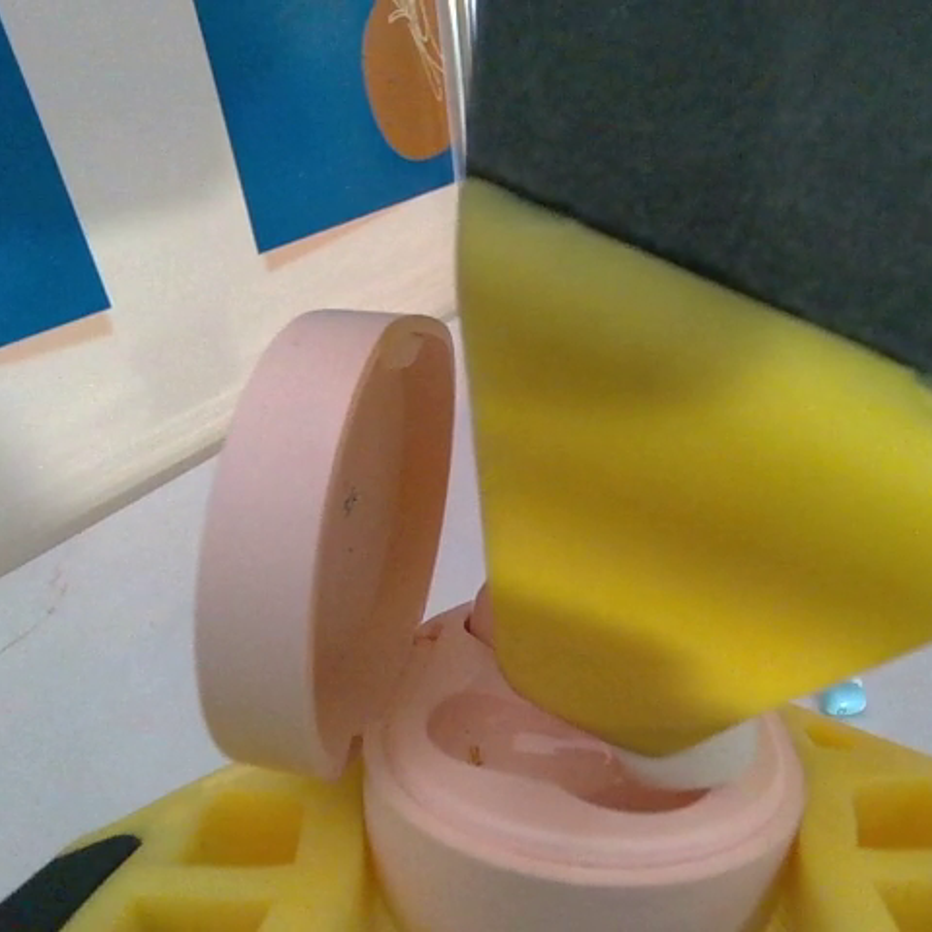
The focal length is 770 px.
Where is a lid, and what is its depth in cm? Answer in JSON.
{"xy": [323, 529], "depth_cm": 5.1}
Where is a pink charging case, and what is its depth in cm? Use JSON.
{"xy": [507, 820], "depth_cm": 5.5}
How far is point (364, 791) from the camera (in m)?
0.067
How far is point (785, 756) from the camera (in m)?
0.066
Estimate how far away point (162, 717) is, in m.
0.386
